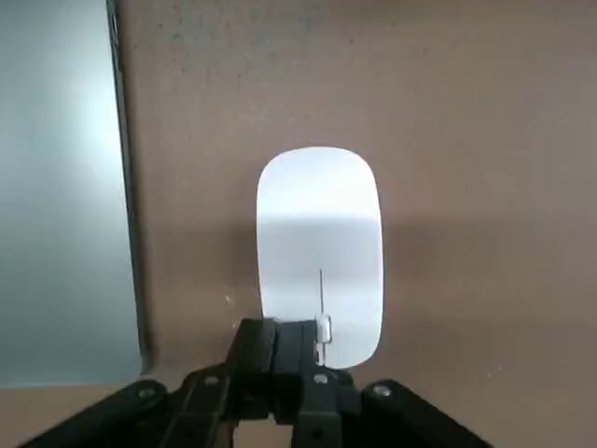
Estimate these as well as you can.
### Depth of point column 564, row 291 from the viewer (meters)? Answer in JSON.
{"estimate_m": 0.186}

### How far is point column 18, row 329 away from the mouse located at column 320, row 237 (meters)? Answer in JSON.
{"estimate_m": 0.163}

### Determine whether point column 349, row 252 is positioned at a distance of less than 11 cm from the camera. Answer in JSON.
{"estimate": false}

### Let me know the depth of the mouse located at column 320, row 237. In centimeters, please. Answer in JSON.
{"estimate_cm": 17.0}

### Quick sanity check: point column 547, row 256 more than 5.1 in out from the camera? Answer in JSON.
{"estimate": true}

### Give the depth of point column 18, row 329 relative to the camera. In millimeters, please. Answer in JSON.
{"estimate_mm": 185}

